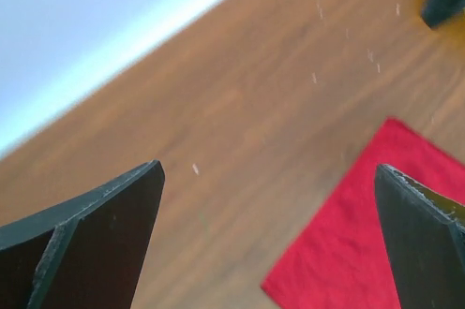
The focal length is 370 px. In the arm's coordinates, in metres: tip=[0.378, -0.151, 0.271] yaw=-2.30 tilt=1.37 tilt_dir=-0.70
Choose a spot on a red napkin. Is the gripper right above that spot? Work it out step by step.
Red napkin: pixel (332, 282)
Spot straight below the gripper: (308, 262)
Offset right in the image ~ 0.022 m
Offset up in the image ~ -0.019 m
Image right, in the arm's axes = (cos(yaw), sin(yaw)) = (cos(-2.30), sin(-2.30)) = (-0.666, -0.746)
Image up, in the arm's axes = (-sin(yaw), cos(yaw)) = (0.746, -0.666)
Move = offset right * image right + offset up * image up = 0.022 * (-0.666, -0.746) + (-0.019) * (0.746, -0.666) = (-0.029, -0.004) m
New position = tip + move = (0.378, -0.151) + (-0.029, -0.004) = (0.349, -0.155) m
Length of the move = sqrt((-0.029)**2 + (-0.004)**2) = 0.029 m
Lined up (within 0.02 m)? 0.029 >= 0.02, so no
